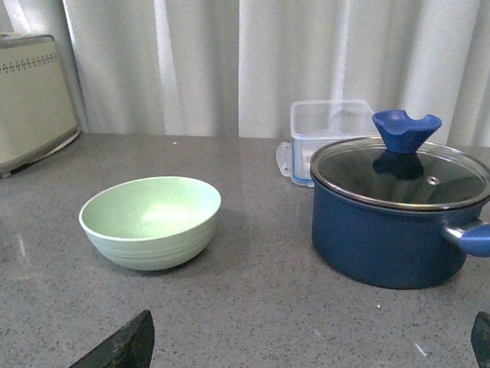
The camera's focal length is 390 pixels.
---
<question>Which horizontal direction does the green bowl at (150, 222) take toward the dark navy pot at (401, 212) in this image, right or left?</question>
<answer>right</answer>
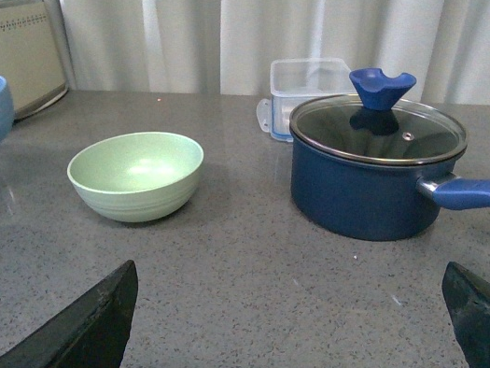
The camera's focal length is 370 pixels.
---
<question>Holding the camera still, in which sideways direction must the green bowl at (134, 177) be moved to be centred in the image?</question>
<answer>right</answer>
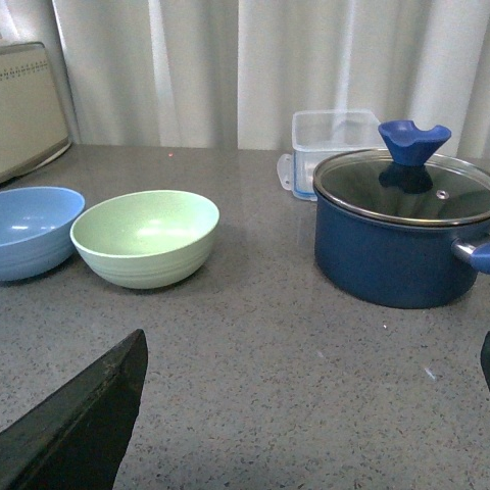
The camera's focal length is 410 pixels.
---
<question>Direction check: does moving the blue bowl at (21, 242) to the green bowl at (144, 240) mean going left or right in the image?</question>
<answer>right</answer>
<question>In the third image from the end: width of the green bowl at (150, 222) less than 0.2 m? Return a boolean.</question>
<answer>true</answer>
